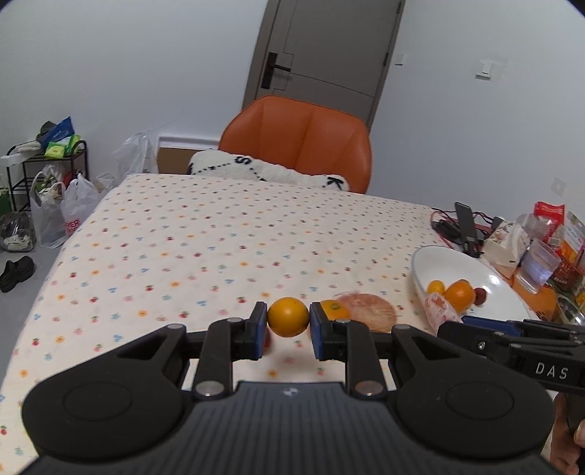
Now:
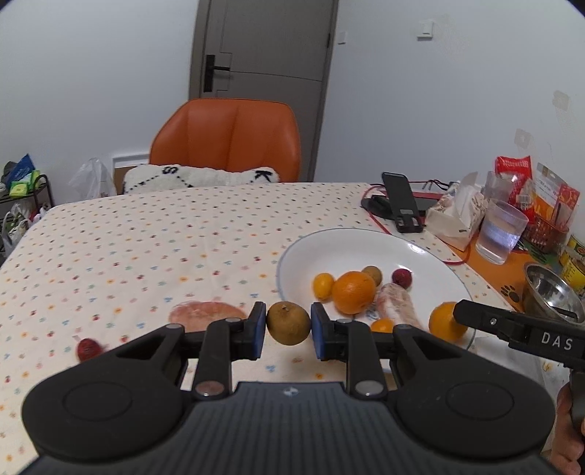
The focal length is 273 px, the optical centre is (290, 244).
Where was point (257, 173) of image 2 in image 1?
[329, 179]
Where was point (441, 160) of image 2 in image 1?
[482, 194]
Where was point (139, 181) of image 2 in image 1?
[209, 165]
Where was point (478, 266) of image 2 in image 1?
[520, 292]
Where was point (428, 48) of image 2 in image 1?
[486, 87]
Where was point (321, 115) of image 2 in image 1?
[368, 130]
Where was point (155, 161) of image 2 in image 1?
[225, 148]
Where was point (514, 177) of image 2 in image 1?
[549, 222]
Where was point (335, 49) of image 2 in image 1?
[391, 69]
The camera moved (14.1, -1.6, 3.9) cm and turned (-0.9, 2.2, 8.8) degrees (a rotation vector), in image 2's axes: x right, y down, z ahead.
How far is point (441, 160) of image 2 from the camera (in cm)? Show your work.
Match in image 1: (482, 194)
Lens distortion: too large to triangulate
Depth: about 91.5 cm
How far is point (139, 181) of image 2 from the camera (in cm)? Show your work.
Match in image 1: (209, 165)
Lens distortion: too large to triangulate
Depth: about 69.0 cm
